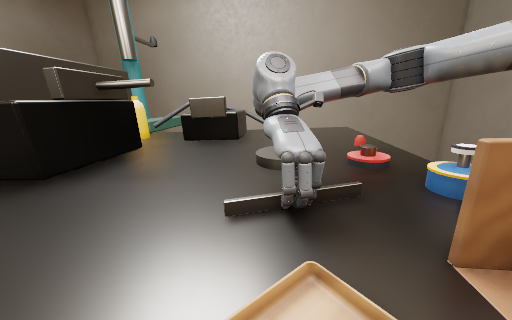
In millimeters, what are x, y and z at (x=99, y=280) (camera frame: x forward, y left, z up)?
(211, 162, -124)

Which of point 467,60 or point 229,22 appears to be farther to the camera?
point 229,22

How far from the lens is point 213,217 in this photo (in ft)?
1.044

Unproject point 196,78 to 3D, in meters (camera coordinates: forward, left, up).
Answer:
(2.498, 0.727, 0.996)

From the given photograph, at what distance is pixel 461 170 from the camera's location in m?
0.340

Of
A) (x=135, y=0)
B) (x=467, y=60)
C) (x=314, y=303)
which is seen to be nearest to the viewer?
(x=314, y=303)

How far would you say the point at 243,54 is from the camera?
7.729 ft

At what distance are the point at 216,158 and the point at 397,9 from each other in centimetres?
257.7

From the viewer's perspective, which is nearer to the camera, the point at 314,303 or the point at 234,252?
the point at 314,303

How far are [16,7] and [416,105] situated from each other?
3.984 metres

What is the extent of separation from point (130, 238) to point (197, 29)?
266.4 centimetres

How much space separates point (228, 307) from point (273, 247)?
86mm

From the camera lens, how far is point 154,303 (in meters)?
0.184

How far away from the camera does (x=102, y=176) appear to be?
53.8 centimetres

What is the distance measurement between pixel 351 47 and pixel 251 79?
1.133 m

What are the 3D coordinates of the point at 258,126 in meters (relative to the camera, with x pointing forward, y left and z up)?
(2.563, -0.031, 0.420)

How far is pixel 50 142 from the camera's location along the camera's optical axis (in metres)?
0.541

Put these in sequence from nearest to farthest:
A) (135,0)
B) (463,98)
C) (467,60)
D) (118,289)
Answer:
(118,289)
(467,60)
(463,98)
(135,0)

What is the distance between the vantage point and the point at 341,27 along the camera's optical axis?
7.092ft

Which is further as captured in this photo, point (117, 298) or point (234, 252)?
point (234, 252)

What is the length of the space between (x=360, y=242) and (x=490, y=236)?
0.112 meters

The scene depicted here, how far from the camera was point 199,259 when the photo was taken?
233 mm

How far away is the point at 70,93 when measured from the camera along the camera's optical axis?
0.555 m
